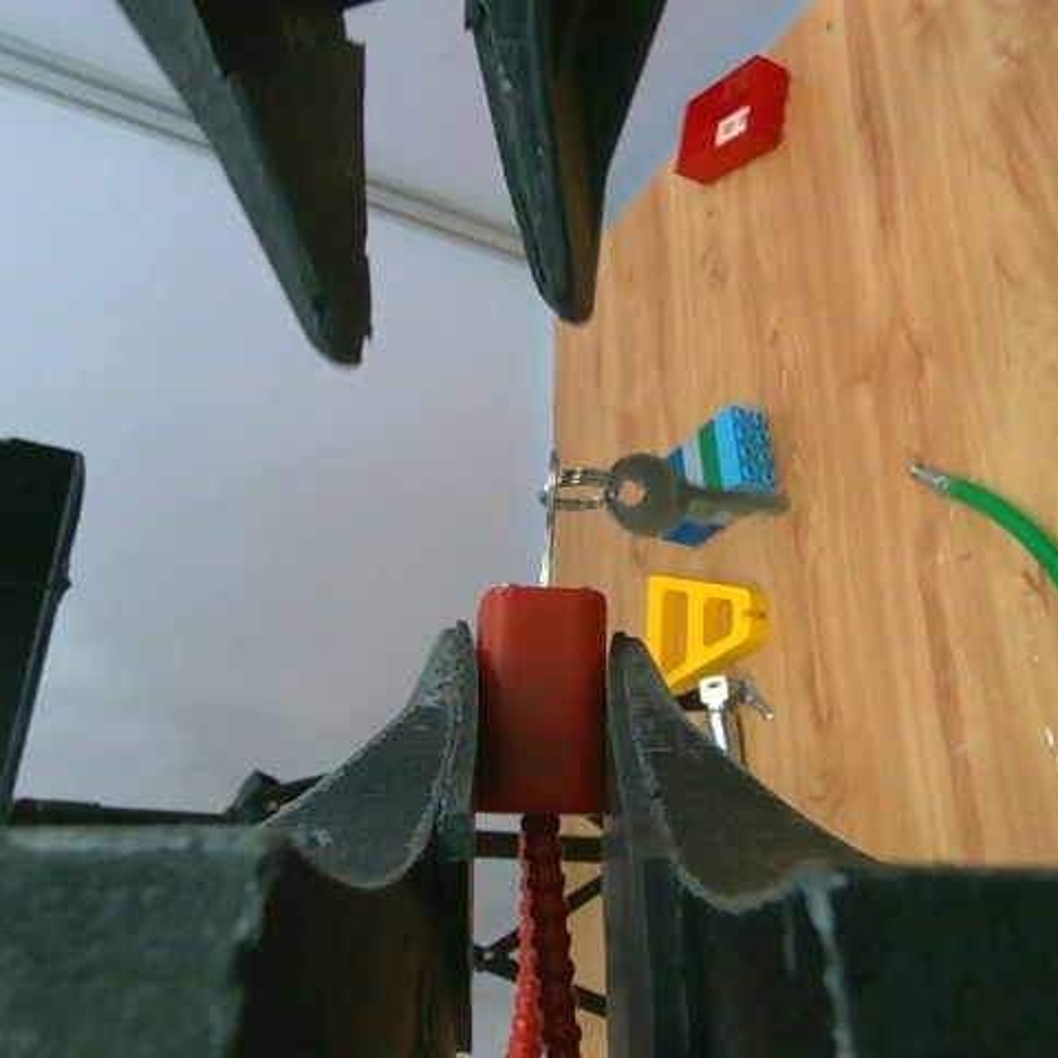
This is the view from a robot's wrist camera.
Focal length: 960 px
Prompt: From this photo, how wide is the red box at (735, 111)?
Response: ~10.7 cm

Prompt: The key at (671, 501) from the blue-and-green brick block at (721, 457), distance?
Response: ~5.1 cm

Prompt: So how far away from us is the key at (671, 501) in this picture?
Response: ~69.3 cm

